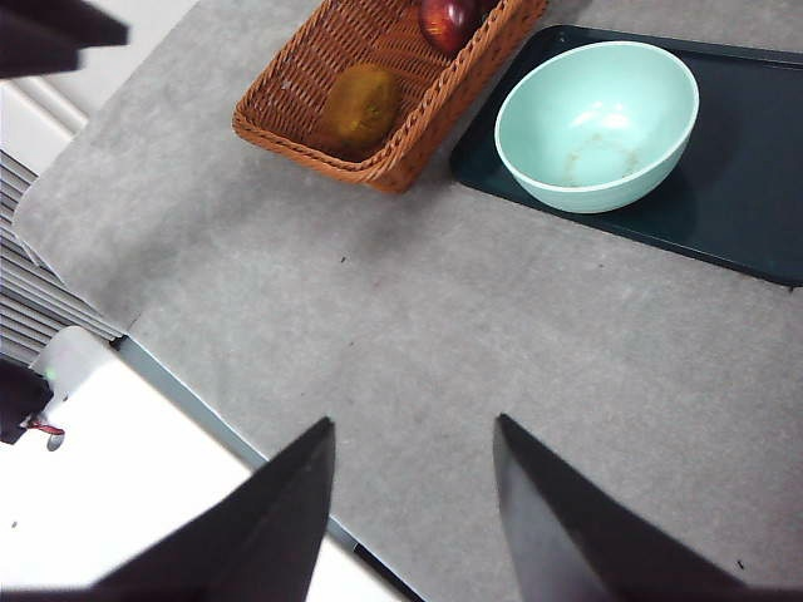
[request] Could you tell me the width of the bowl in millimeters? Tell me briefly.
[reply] Maybe 118 mm.
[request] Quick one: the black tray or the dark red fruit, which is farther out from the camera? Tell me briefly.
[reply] It's the dark red fruit.
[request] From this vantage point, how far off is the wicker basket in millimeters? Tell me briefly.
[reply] It's 522 mm away.
